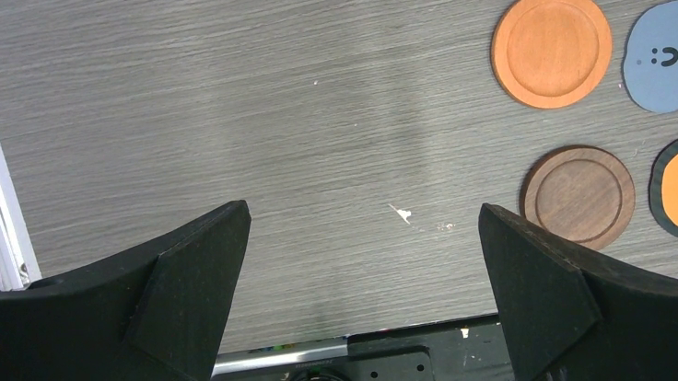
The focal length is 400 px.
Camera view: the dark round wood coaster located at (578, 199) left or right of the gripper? Right
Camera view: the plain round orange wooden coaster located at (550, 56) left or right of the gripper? Right
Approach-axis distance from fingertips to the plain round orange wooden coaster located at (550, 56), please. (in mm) ~172 mm
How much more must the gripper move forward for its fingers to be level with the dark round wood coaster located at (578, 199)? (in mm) ~97 mm
